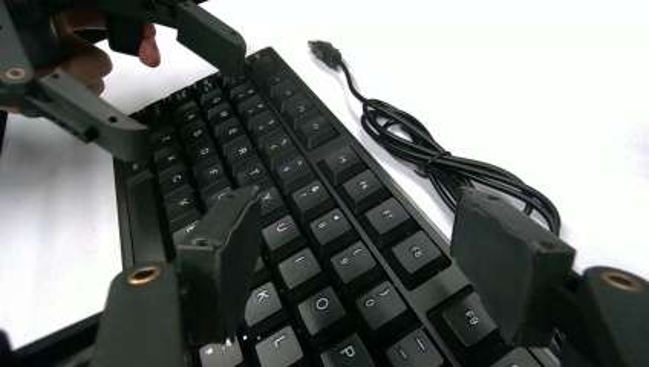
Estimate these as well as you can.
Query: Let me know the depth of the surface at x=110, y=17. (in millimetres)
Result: 184 mm
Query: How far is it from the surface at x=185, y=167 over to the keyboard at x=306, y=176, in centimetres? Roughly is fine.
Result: 7 cm
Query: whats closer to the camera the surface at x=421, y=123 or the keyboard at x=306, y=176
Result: the keyboard at x=306, y=176
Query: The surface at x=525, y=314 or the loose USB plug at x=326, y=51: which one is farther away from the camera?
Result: the loose USB plug at x=326, y=51
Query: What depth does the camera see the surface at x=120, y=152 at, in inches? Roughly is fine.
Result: 5 in
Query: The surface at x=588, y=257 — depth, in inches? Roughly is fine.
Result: 5 in
